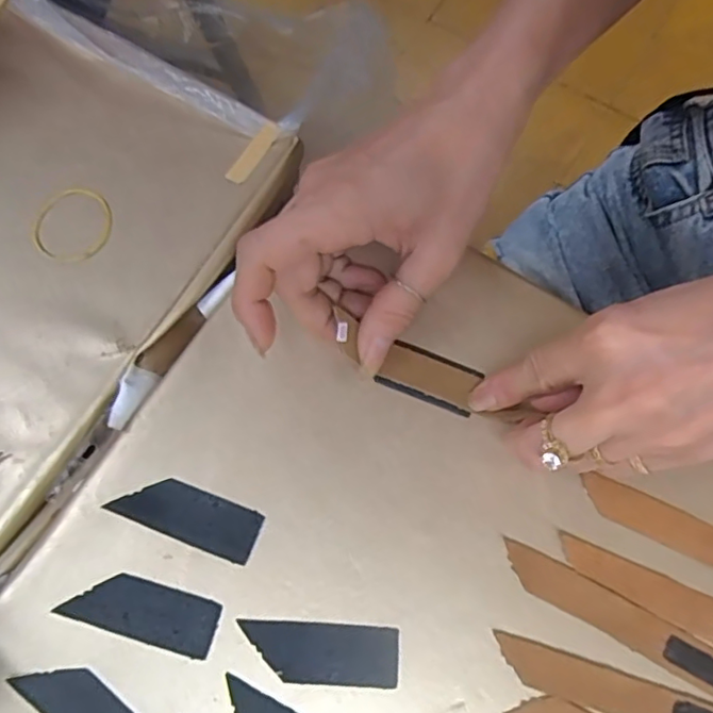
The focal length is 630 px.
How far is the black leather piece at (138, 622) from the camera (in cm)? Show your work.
Edges: (56, 606), (207, 655)
Actual size ~ 6.6 cm
Apparent size = sqrt((207 - 56)**2 + (655 - 606)**2) = 159 px
Depth = focal length * actual size / apparent size = 630 * 6.6 / 159 = 26.2 cm
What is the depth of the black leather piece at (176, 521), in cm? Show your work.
Edges: (107, 503), (248, 559)
Actual size ~ 6.6 cm
Apparent size = sqrt((248 - 107)**2 + (559 - 503)**2) = 152 px
Depth = focal length * actual size / apparent size = 630 * 6.6 / 152 = 27.4 cm
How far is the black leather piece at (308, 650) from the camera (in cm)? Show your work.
Edges: (242, 631), (399, 641)
Actual size ~ 6.4 cm
Apparent size = sqrt((399 - 242)**2 + (641 - 631)**2) = 157 px
Depth = focal length * actual size / apparent size = 630 * 6.4 / 157 = 25.7 cm
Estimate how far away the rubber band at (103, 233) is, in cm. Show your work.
Edges: (32, 225), (113, 224)
Actual size ~ 4.0 cm
Apparent size = sqrt((113 - 32)**2 + (225 - 224)**2) = 81 px
Depth = focal length * actual size / apparent size = 630 * 4.0 / 81 = 31.1 cm
